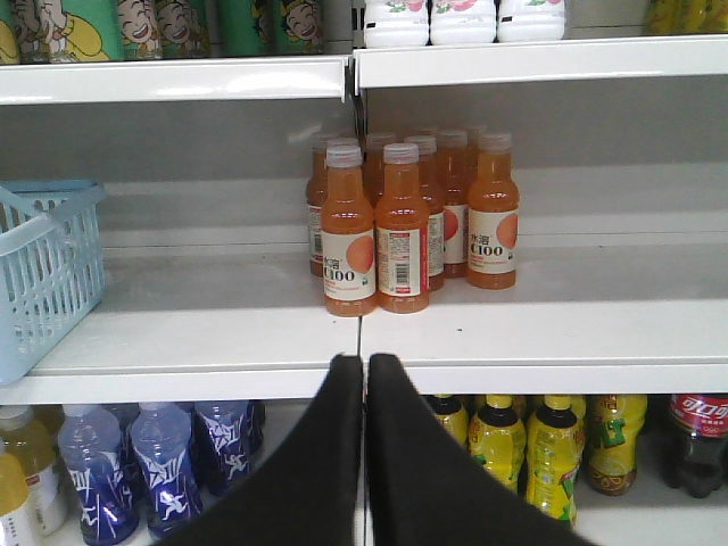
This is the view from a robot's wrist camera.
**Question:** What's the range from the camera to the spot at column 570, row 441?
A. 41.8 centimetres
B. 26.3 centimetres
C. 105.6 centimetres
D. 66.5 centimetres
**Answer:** D. 66.5 centimetres

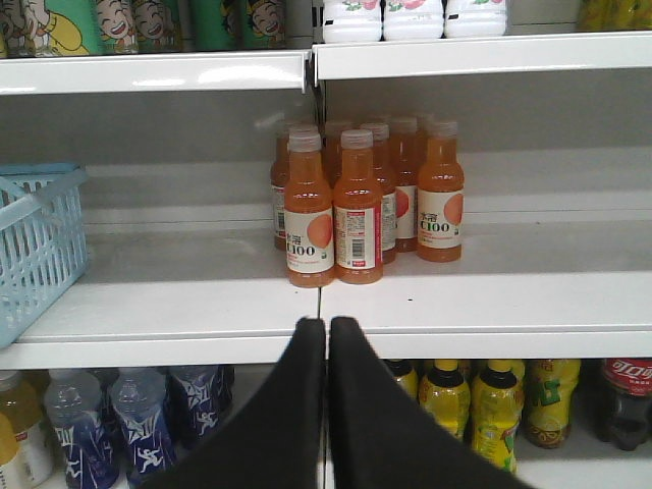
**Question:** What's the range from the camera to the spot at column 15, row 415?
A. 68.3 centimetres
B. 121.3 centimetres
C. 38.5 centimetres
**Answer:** A. 68.3 centimetres

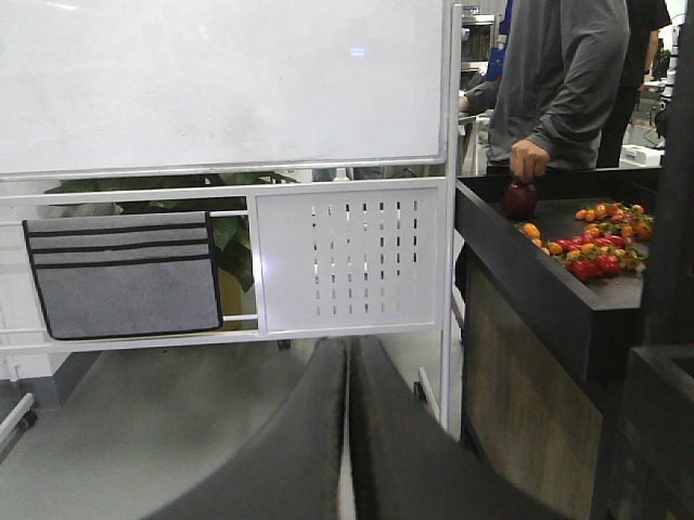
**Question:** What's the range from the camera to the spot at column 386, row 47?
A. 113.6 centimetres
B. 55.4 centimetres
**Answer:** A. 113.6 centimetres

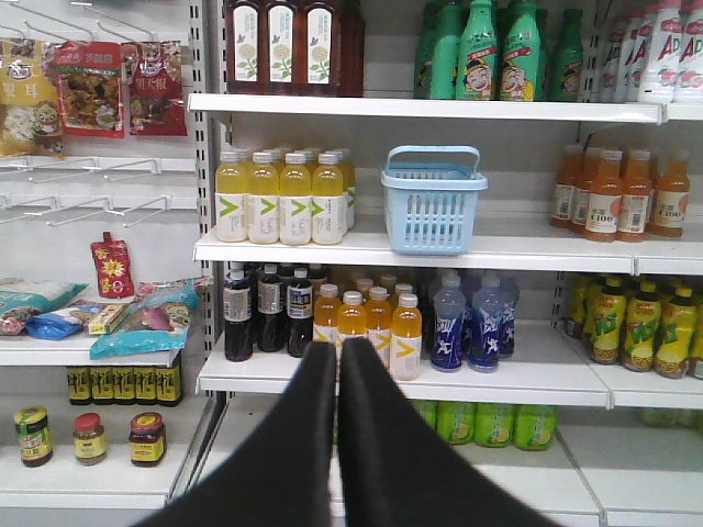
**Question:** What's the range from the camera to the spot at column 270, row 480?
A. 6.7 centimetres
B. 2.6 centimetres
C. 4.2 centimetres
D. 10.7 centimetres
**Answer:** A. 6.7 centimetres

